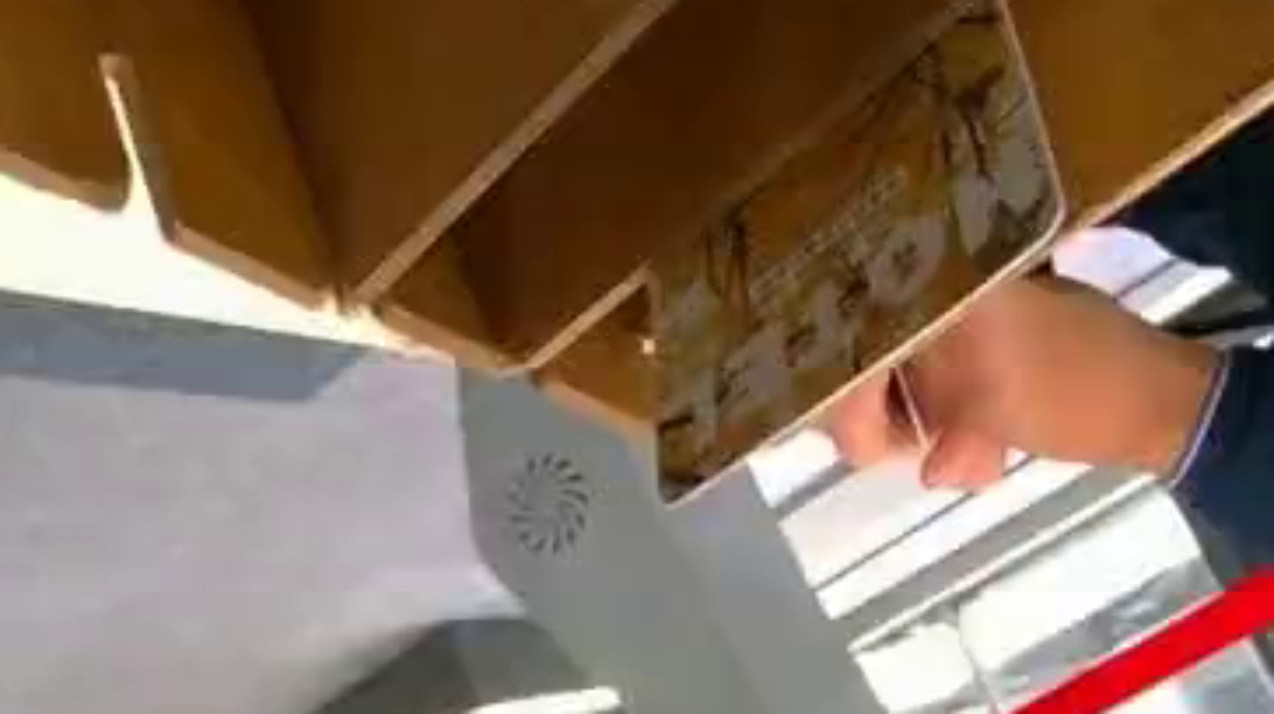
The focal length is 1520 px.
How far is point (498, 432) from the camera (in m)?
1.318
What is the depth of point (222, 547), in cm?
226.1
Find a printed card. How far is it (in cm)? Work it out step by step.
Position in the image: (855, 236)
Opposite edges: (654, 411), (1031, 103)
Size in the image = sqrt((1031 - 654)^2 + (411 - 103)^2) = 487 px
Physical size ≈ 5.1 cm
Depth = focal length * physical size / size in the image = 1520 * 5.1 / 487 = 15.9 cm
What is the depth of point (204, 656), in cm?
260.4
